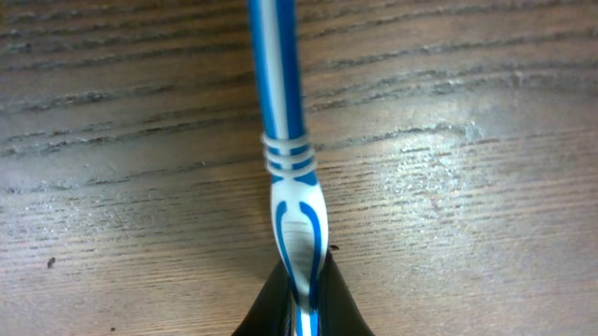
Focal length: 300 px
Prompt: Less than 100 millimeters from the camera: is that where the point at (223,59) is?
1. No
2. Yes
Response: 2. Yes

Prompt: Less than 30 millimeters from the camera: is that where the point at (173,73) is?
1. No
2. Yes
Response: 1. No

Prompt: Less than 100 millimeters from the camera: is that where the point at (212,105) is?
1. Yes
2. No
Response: 1. Yes

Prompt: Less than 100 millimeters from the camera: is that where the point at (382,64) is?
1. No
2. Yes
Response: 2. Yes

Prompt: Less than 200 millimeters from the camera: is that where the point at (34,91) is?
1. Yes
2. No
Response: 1. Yes

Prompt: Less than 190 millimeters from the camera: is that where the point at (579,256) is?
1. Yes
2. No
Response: 1. Yes

